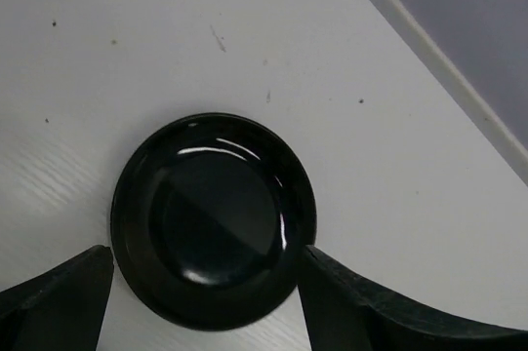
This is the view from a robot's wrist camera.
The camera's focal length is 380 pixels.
Measured along the approach axis, the fingertips are short of the small black plate at [214, 216] by 8 cm.
